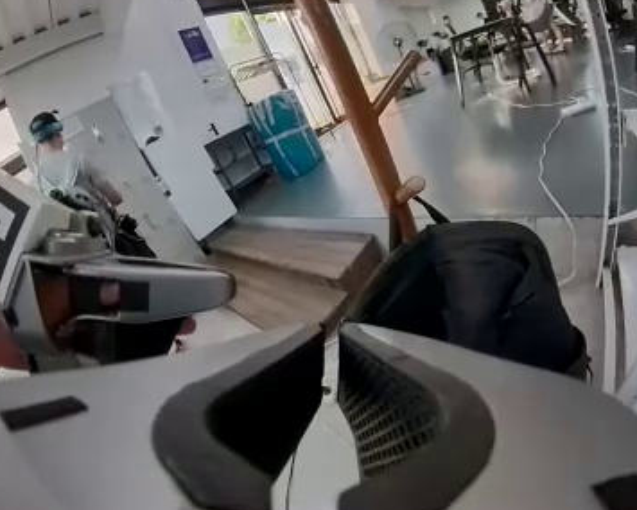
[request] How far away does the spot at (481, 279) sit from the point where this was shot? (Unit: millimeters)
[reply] Roughly 281 mm from the viewpoint.
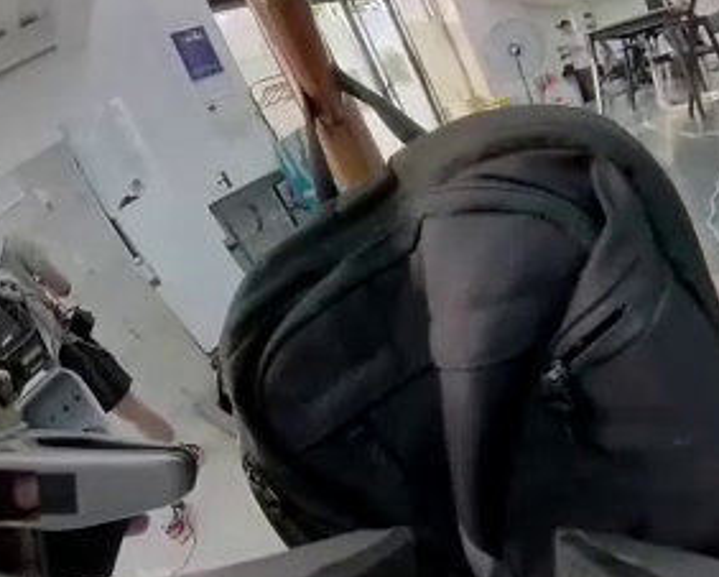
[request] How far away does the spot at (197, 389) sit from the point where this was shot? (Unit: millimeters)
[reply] Roughly 2541 mm from the viewpoint.
